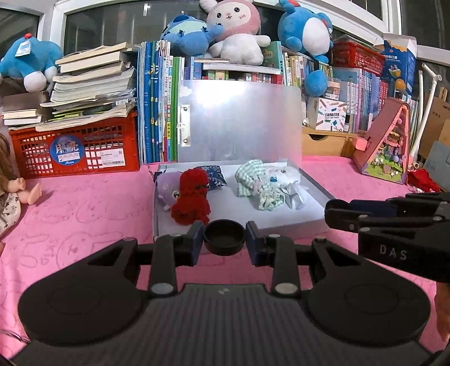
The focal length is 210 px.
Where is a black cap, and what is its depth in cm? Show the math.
Position in the image: (224, 237)
Endpoints: (224, 219), (224, 256)
Apparent size = 256 − 219 = 37 px
Real size ≈ 2.6 cm
Depth = focal length × real size / apparent size = 210 × 2.6 / 37 = 14.8 cm
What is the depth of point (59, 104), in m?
0.312
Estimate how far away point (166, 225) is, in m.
0.286
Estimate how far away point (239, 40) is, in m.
0.486
